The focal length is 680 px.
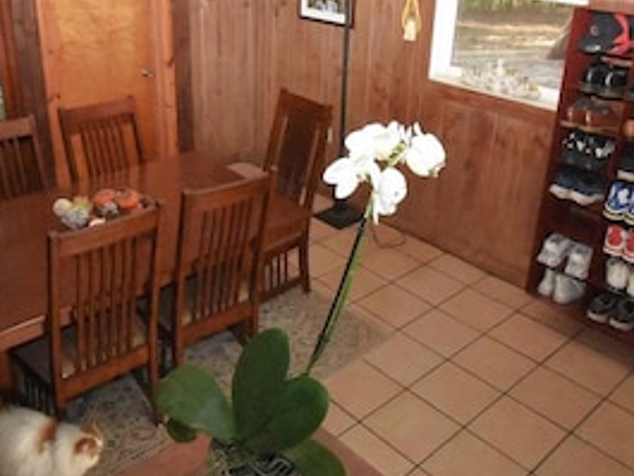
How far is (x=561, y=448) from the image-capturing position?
2.90 m

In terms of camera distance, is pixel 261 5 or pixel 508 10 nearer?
pixel 508 10

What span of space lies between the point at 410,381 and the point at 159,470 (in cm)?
184

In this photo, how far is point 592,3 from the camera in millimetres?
2910

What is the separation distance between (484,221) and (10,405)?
256 cm

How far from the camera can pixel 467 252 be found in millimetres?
4054

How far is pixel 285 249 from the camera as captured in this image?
3329 mm

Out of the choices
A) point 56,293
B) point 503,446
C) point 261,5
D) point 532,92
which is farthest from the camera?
point 261,5

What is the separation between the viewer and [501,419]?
302 centimetres

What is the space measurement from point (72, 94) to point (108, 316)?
7.24 ft

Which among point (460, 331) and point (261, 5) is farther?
point (261, 5)

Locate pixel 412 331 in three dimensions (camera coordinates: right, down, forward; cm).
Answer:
(47, 44, 351)

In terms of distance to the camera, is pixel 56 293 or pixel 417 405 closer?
pixel 56 293

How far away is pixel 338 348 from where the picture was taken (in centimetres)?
333

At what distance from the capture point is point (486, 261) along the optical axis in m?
3.97

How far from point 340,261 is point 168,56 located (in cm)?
182

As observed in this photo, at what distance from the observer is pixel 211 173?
321 cm

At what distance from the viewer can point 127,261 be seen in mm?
2330

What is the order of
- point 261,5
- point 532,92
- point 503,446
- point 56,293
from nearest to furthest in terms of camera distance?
point 56,293
point 503,446
point 532,92
point 261,5

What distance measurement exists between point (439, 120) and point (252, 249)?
5.30 ft

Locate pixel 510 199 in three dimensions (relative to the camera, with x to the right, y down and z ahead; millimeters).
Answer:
(1036, -223, 3709)

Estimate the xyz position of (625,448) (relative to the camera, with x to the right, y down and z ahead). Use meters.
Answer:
(1.23, 0.82, 2.92)

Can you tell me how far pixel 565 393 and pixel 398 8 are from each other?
2.22 metres
